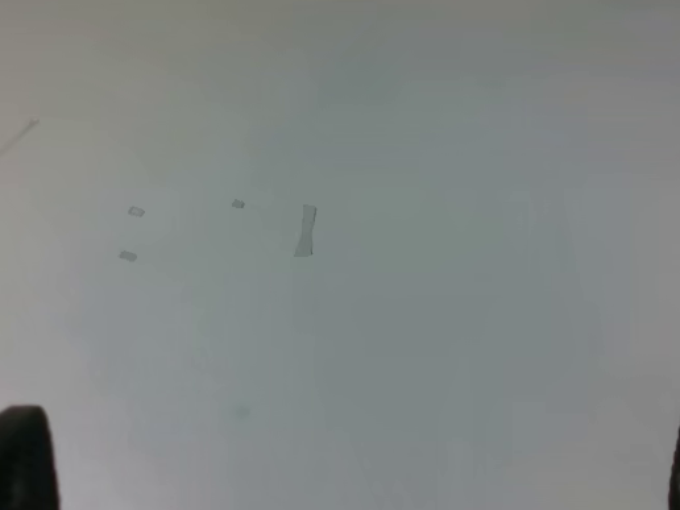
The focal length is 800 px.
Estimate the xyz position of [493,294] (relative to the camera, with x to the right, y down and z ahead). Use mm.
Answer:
(83, 21, 432)

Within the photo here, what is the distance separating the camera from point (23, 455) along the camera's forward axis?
0.10 metres

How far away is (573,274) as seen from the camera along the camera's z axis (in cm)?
43.7

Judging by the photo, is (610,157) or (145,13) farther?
(145,13)

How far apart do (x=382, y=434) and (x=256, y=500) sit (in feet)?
0.22

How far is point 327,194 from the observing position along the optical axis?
49.3cm

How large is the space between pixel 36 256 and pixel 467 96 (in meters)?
0.29

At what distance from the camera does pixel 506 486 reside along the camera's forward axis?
36.3cm

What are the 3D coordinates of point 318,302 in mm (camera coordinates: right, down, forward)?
(-12, 26, 440)

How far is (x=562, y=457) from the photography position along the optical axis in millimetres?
369

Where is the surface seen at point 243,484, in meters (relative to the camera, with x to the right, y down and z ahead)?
(-0.045, 0.107, 0.375)

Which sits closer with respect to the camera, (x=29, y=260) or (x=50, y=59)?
(x=29, y=260)

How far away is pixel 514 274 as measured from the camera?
440mm

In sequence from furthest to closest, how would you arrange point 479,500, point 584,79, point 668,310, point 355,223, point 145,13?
point 145,13
point 584,79
point 355,223
point 668,310
point 479,500

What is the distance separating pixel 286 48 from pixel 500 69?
0.510 ft

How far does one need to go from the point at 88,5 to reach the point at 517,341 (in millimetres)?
447

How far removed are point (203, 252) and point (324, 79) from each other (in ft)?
0.56

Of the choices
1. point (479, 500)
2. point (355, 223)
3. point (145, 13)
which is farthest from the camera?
point (145, 13)

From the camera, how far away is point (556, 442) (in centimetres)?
37.4

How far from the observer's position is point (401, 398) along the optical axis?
1.300ft

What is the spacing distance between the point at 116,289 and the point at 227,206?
8.4 centimetres

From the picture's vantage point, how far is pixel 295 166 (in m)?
0.51

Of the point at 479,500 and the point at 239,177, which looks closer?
the point at 479,500
